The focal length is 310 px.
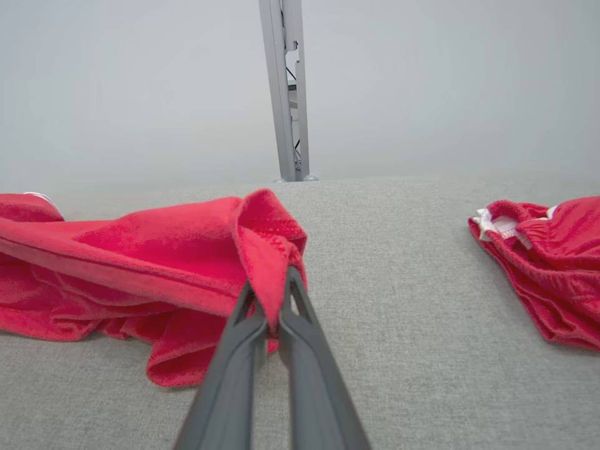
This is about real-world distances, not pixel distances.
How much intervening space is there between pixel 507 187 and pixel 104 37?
719 mm

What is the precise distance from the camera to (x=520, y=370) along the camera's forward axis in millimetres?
175

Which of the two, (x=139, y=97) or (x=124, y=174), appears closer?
(x=139, y=97)

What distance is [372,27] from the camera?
569mm

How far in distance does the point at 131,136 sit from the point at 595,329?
79.0 centimetres

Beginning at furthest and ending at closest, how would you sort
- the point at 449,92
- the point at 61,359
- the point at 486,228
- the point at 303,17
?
the point at 449,92, the point at 303,17, the point at 486,228, the point at 61,359

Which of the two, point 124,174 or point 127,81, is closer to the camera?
point 127,81

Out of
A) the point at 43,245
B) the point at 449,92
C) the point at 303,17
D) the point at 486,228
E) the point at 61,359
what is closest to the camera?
the point at 43,245

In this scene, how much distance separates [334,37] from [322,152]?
212mm

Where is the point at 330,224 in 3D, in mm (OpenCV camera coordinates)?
(29, -1, 310)

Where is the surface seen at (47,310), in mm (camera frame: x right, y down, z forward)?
(-184, 62, 202)

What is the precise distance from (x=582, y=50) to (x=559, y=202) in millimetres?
415

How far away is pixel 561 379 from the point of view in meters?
0.170

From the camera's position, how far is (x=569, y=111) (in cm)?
62.0

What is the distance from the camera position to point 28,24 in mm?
563

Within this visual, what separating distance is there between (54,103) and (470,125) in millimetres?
879

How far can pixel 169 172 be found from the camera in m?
0.727

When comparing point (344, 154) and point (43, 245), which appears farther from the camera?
point (344, 154)

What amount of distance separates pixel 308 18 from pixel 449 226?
0.469 metres

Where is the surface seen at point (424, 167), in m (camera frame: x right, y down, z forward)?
(0.262, -0.121, 0.700)

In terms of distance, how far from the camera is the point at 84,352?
0.192 m

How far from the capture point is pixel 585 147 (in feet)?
2.142

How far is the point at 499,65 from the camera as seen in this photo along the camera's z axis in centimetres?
58.9
